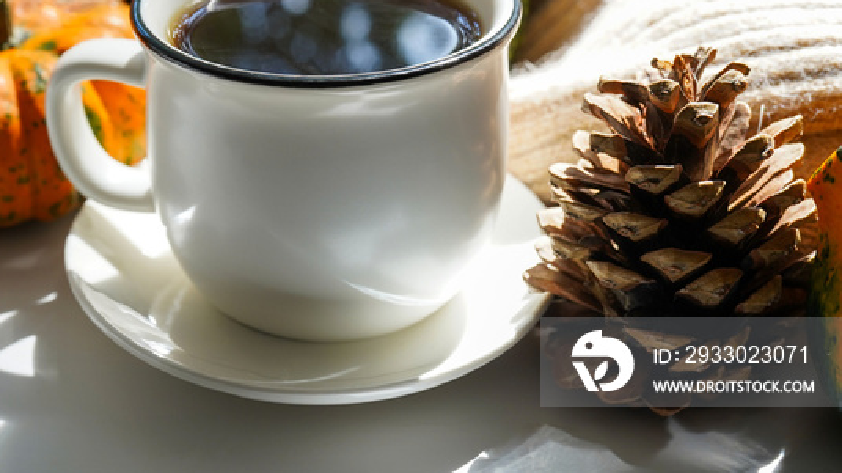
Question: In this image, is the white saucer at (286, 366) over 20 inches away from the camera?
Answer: no

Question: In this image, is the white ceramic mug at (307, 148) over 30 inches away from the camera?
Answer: no

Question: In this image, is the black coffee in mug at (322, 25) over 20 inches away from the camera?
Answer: no

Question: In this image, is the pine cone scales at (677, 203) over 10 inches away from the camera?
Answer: yes

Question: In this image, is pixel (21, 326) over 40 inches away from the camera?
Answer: no

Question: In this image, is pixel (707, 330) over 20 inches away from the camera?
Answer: no

